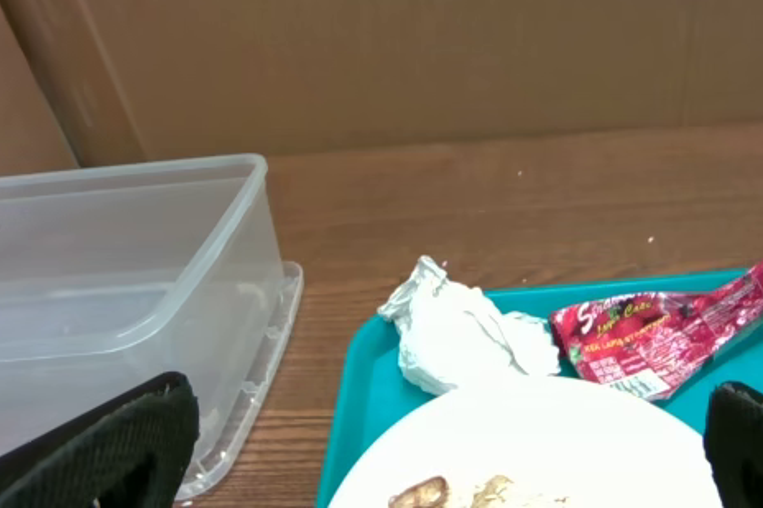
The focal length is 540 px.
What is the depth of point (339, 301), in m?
0.391
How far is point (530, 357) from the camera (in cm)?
28.6
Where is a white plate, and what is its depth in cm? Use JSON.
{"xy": [556, 433], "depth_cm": 25.6}
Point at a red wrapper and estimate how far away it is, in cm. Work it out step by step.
Position in the image: (640, 341)
Opposite edges: (662, 293), (683, 382)
Size in pixels = sqrt((683 - 662)^2 + (382 - 293)^2) = 91 px
Actual size: about 5.1 cm
Depth = focal length * actual size / size in pixels = 540 * 5.1 / 91 = 30.3 cm
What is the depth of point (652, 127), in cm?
59.8
